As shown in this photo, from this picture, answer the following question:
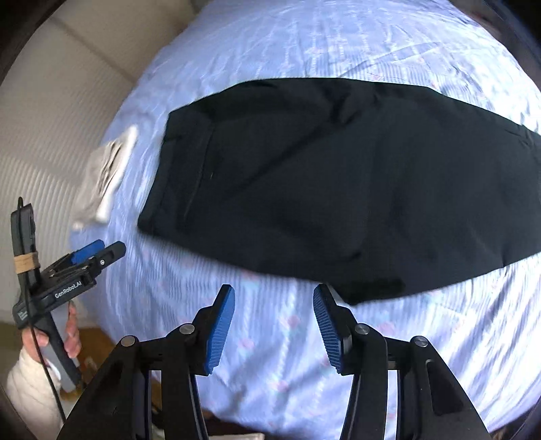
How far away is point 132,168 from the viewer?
39.3cm

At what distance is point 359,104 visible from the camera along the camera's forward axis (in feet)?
0.738

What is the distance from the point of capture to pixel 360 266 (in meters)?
0.182

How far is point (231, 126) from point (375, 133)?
8.09 inches

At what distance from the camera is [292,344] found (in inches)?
8.02

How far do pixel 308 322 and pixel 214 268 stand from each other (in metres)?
0.131

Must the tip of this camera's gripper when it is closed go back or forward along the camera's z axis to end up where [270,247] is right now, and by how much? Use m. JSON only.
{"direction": "forward", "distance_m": 0.093}

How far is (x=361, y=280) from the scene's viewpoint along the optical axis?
0.177 m

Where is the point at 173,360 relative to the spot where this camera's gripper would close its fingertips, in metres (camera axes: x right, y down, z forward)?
(-0.036, 0.008, -0.072)

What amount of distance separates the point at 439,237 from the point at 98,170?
0.705m

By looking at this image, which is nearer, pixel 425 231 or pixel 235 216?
pixel 425 231

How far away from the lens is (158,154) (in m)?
0.357

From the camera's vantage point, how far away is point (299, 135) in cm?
24.3

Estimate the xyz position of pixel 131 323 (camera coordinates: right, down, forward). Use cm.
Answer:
(-27.2, 17.4, 30.4)

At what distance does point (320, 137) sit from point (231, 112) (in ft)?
0.484

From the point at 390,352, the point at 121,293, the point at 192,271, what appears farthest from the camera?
the point at 121,293

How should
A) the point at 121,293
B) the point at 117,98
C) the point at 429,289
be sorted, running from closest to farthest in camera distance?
the point at 429,289 → the point at 121,293 → the point at 117,98

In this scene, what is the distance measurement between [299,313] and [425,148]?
24.5 centimetres

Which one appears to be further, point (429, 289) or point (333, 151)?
point (333, 151)

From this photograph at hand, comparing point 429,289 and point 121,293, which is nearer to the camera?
point 429,289

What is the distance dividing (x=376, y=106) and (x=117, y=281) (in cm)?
54.7

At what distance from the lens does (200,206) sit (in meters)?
0.272

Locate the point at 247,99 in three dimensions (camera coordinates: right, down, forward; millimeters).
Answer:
(-39, -198, 264)

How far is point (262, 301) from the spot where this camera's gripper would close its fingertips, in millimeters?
105

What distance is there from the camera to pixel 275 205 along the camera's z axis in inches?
9.26

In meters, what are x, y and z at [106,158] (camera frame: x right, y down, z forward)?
(-0.425, -0.190, 0.382)

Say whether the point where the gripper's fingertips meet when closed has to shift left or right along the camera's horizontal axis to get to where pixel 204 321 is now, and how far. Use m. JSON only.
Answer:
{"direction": "left", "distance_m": 0.031}
